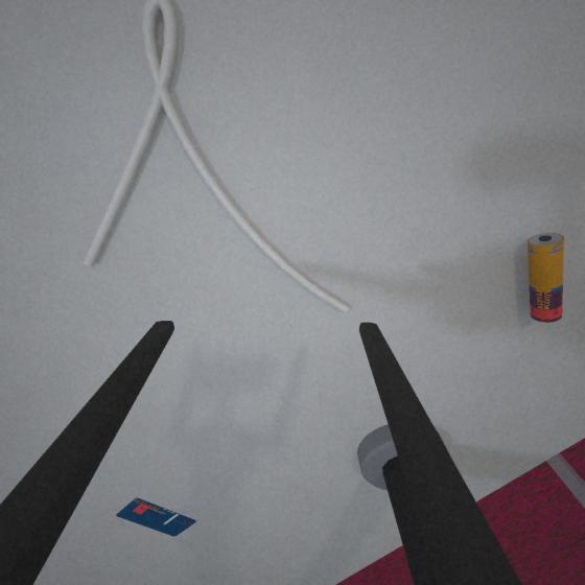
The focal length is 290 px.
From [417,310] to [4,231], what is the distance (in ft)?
0.976

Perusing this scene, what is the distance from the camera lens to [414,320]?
0.230m

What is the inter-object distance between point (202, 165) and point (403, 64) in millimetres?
123

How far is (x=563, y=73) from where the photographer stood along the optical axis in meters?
0.156

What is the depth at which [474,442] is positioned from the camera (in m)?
0.304

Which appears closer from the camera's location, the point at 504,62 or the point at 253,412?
the point at 504,62

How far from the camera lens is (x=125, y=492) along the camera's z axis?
33.8 cm

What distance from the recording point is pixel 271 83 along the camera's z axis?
156 mm

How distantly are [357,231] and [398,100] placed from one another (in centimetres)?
7.6

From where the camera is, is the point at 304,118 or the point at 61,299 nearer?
the point at 304,118

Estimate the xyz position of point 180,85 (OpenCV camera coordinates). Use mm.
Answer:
(-61, -112, 155)

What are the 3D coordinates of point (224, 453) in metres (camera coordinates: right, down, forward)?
(-0.073, 0.173, 0.307)

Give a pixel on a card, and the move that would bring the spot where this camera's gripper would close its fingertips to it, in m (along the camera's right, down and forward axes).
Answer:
(156, 517), offset (-0.163, 0.272, 0.244)

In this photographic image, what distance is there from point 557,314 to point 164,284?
287 millimetres

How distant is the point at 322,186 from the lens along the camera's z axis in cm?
18.1

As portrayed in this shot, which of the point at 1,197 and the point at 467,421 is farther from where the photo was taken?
the point at 467,421

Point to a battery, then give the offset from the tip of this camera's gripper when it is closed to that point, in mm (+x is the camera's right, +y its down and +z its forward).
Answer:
(545, 276), offset (183, -25, 75)

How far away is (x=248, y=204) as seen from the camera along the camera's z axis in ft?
0.608

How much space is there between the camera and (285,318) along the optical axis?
22.7 cm
